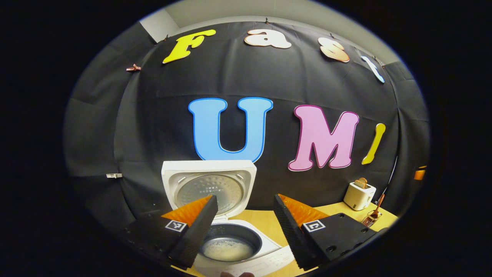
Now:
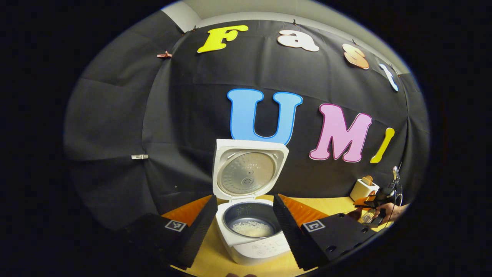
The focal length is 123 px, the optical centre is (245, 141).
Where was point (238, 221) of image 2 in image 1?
[213, 241]
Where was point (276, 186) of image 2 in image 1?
[256, 202]
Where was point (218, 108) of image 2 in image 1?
[181, 123]
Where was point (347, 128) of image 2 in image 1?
[330, 130]
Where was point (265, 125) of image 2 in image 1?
[233, 138]
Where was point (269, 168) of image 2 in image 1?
[235, 189]
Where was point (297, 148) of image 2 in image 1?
[273, 161]
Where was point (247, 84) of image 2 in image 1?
[209, 93]
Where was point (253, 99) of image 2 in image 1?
[216, 109]
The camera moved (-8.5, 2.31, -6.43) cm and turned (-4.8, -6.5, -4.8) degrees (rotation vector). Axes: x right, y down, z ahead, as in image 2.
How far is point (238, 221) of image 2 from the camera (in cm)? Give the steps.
Same point in image 1: (213, 241)
Lens distortion: too large to triangulate
Depth: about 39.8 cm
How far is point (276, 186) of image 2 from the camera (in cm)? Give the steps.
Same point in image 1: (256, 202)
Lens distortion: too large to triangulate
Depth: about 63.7 cm
